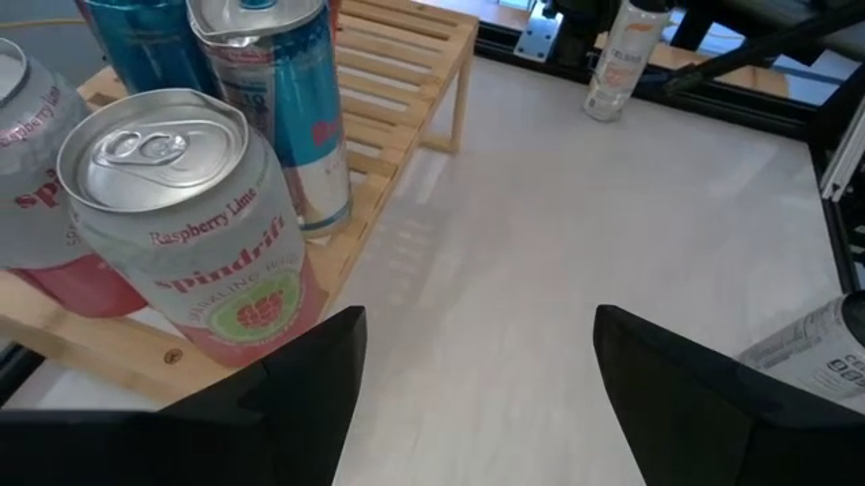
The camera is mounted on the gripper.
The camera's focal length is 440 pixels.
Straight-line range from the fingertips to the Spindrift can: 8.9 cm.
